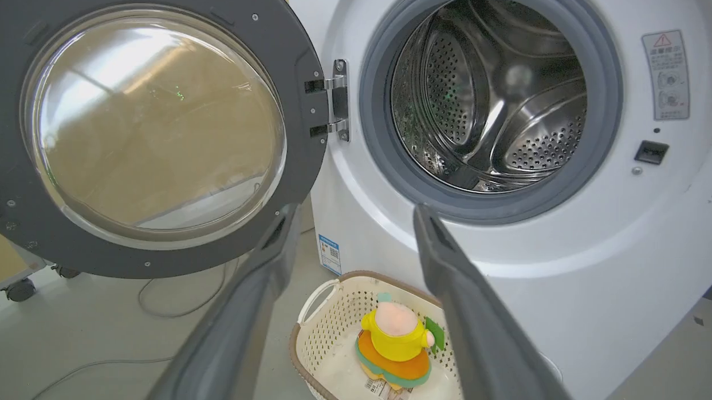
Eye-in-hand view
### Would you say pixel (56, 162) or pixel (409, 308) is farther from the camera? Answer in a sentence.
That would be pixel (409, 308).

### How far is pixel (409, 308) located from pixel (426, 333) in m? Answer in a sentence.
They're about 0.062 metres apart.

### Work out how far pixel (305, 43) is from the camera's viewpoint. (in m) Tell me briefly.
Maybe 0.405 metres.

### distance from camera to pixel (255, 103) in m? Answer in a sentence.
It's 0.381 metres away.

